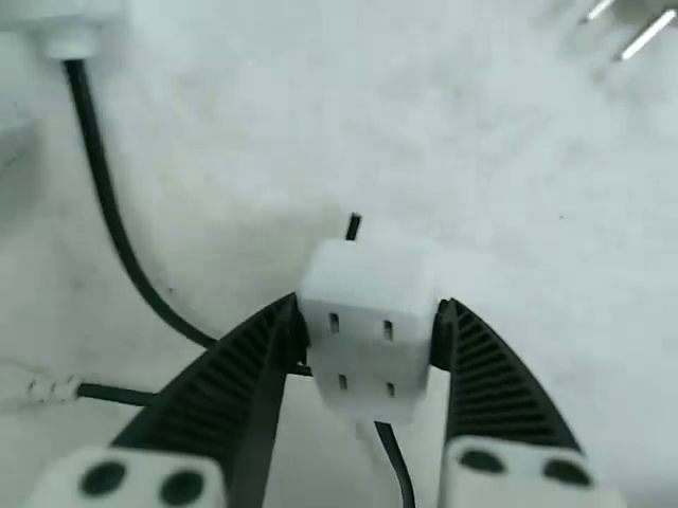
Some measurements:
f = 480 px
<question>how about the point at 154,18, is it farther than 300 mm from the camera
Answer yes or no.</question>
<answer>No</answer>
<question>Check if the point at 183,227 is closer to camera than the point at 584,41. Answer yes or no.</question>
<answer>No</answer>
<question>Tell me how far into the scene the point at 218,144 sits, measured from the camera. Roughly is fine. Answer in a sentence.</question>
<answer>It's 132 mm away.</answer>
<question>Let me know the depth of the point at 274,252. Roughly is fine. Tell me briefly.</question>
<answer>144 mm from the camera.</answer>
